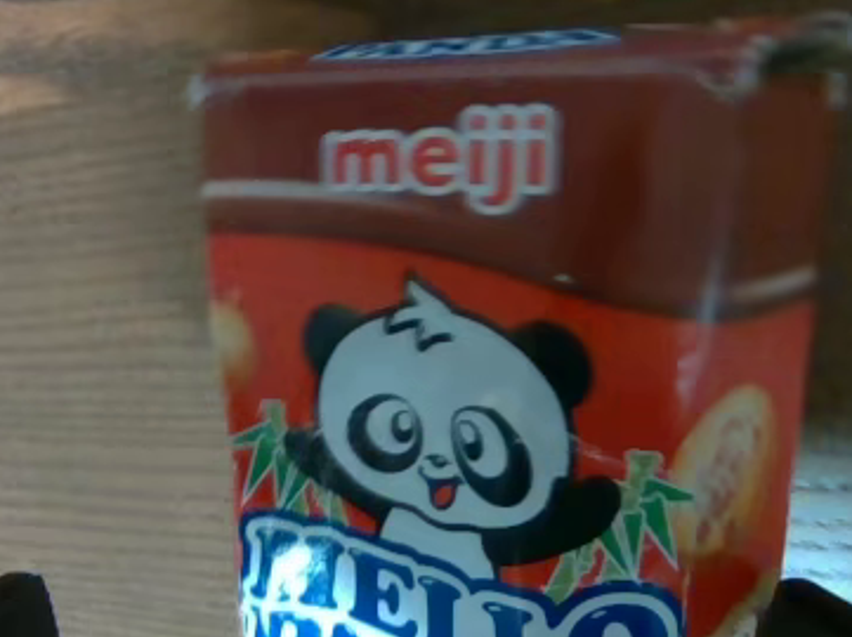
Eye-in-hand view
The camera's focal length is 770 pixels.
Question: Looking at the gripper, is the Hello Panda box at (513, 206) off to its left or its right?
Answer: Right.

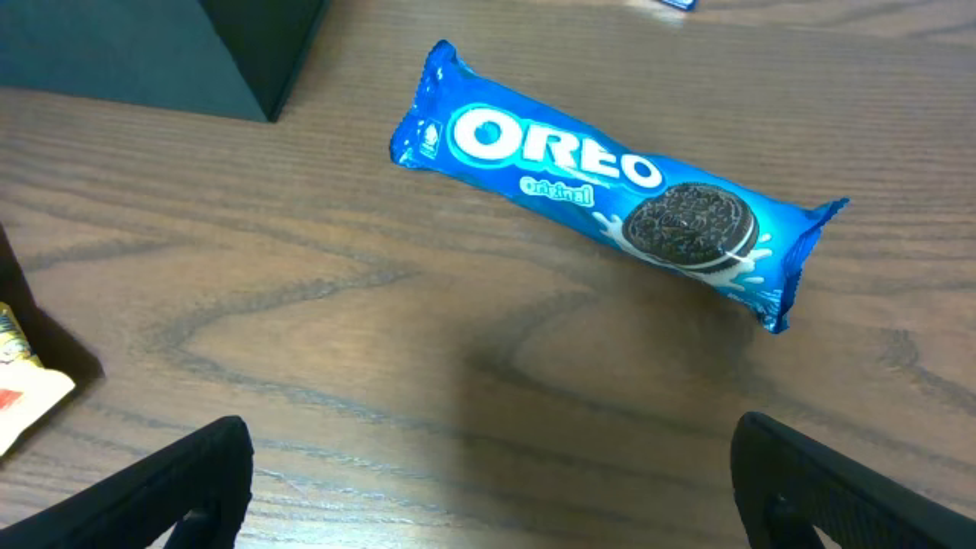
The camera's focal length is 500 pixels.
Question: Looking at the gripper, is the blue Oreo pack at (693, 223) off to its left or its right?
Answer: Right.

